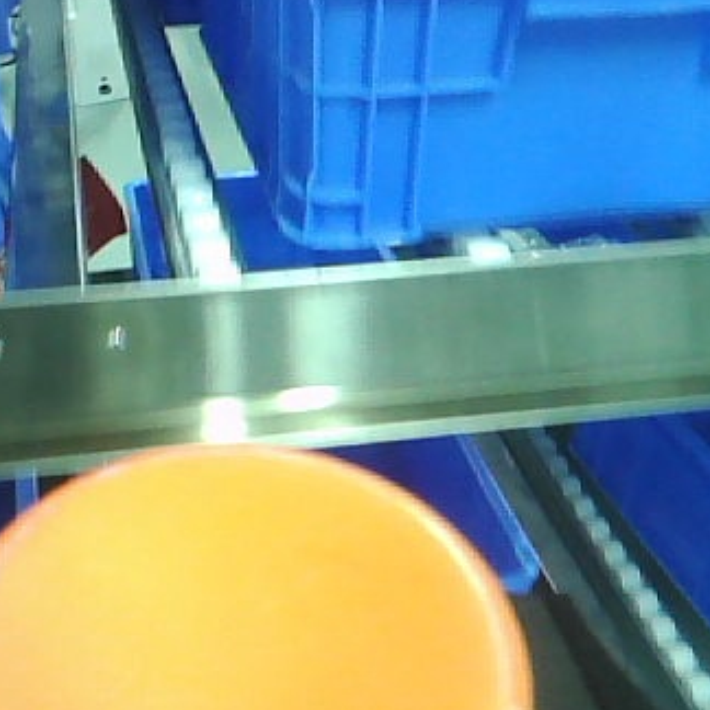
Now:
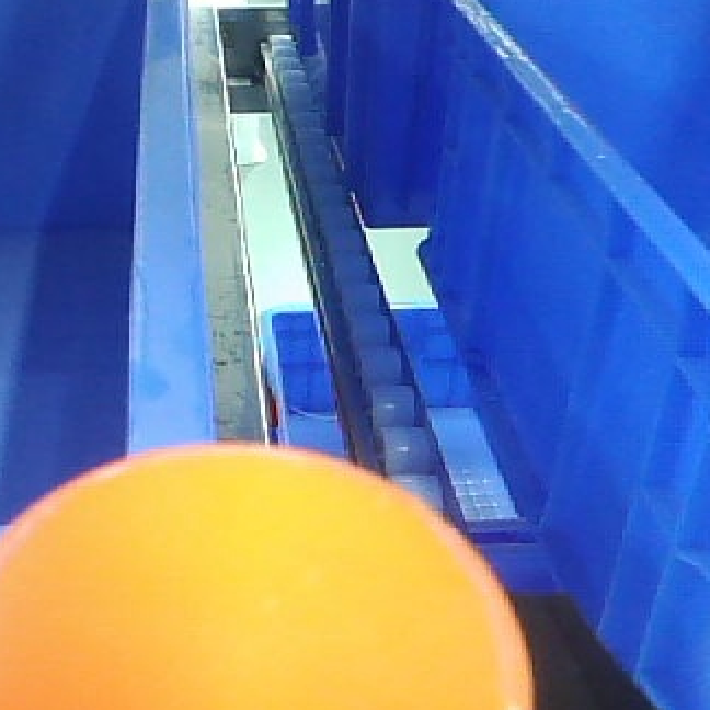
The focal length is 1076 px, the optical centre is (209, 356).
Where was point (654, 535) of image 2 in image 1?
[282, 82]
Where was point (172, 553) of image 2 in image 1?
moved
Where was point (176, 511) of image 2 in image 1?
moved
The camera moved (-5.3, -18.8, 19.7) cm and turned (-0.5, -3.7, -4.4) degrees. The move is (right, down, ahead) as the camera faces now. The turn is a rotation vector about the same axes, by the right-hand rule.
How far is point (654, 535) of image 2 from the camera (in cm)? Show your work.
Match in image 1: (282, 82)
Lens distortion: small
Corrected for the turn = (282, 82) rotated by (0.5, 3.7, 4.4) degrees = (374, 79)
Parallax in y = 79 - 535 = -456 px
Pixels from centre = 79 - 356 = -277 px
Depth = (focal length · move down - pixels from centre · move ahead) / parallax = (1076 · (-18.8) - (-277) · 19.7) / (-456) = (-20228.8 - (-5456.9)) / (-456) = -14771.9 / (-456) = 32.4 cm
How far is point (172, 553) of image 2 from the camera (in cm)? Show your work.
Match in image 1: it moved, so can't triangulate
Depth ≈ 8.8 cm
